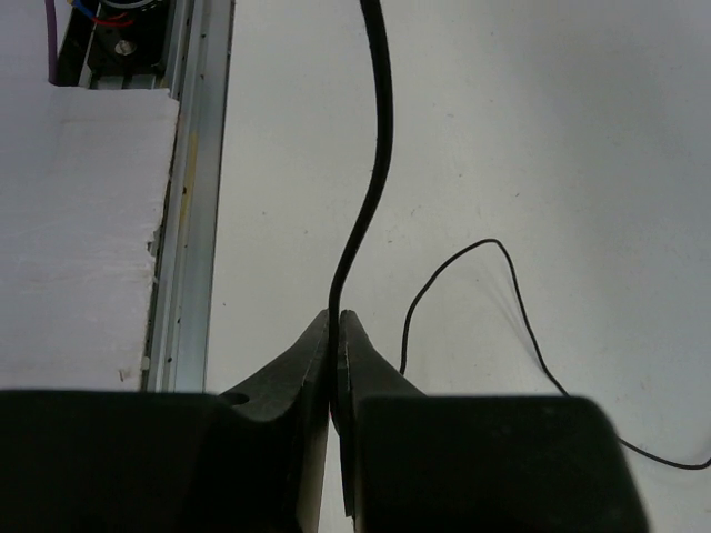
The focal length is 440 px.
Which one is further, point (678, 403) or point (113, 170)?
point (113, 170)

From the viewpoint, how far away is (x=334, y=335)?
11.8 cm

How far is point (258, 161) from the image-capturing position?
0.369m

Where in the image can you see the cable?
(380, 146)

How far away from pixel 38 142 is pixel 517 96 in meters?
0.431

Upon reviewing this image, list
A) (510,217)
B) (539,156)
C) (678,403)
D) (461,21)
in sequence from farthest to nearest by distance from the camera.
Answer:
(461,21), (539,156), (510,217), (678,403)

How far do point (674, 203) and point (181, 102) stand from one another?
442 mm

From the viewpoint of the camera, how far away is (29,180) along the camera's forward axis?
1.159ft

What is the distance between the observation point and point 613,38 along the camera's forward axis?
44.7cm

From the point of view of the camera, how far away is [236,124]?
385 mm

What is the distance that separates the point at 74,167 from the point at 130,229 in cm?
8.5

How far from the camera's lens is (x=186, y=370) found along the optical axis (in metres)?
0.294

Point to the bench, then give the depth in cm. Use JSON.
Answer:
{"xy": [556, 133], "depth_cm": 39.0}

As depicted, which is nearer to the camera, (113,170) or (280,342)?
(280,342)

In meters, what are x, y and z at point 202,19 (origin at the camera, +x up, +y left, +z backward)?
(0.270, 0.163, -0.458)

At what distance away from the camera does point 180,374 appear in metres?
0.293

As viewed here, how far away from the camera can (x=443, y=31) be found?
1.458 ft

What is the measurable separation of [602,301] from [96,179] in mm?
411

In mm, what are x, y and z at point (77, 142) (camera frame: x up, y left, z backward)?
(112, 240, -370)
